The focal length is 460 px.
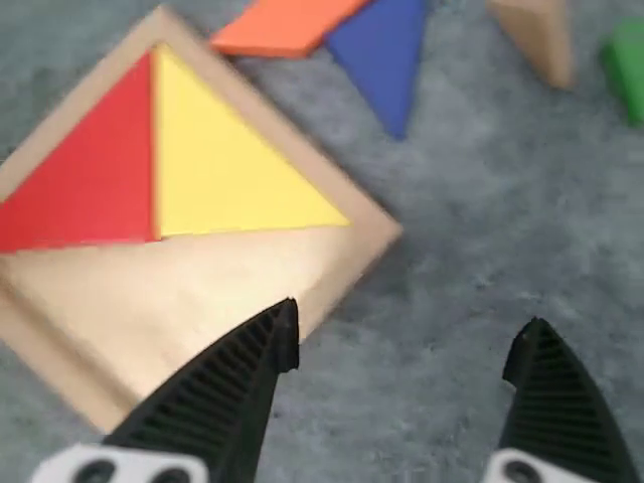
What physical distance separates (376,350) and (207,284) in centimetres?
6.8

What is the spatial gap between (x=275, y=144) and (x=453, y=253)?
0.256 ft

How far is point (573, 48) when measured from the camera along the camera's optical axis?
0.177 meters

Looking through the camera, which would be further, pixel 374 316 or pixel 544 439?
pixel 374 316

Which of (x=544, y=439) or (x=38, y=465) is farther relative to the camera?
(x=38, y=465)

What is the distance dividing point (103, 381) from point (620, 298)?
0.195m

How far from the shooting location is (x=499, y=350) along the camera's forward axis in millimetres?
171

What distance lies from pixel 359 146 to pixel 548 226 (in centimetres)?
7.8

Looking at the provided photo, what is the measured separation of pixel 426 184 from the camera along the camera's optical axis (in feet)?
0.571

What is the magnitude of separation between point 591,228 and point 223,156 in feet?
0.460

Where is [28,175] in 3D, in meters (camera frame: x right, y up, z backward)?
(-0.106, 0.022, -0.168)

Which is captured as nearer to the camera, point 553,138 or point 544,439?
point 544,439

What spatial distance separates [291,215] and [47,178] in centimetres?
9.0

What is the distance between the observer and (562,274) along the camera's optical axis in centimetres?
17.2

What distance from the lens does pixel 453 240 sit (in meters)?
0.173

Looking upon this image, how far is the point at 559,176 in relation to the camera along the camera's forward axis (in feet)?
0.572

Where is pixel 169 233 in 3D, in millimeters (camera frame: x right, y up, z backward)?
(-54, 1, -166)

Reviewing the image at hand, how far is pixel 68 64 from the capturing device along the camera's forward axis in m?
0.176

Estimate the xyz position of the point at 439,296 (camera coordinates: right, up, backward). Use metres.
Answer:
(0.046, -0.023, -0.172)

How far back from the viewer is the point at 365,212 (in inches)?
6.58

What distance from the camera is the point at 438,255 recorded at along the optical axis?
173 mm
